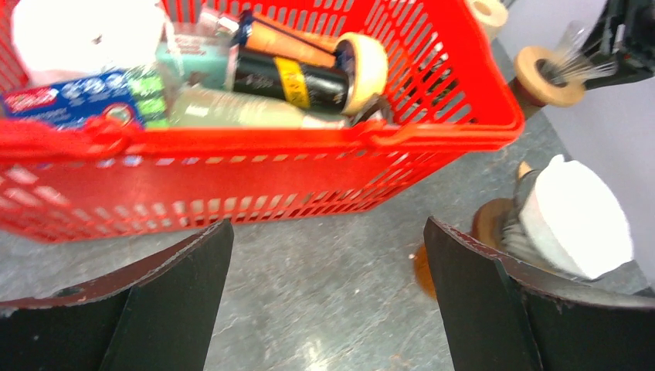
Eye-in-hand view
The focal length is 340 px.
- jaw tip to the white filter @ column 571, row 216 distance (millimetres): 239
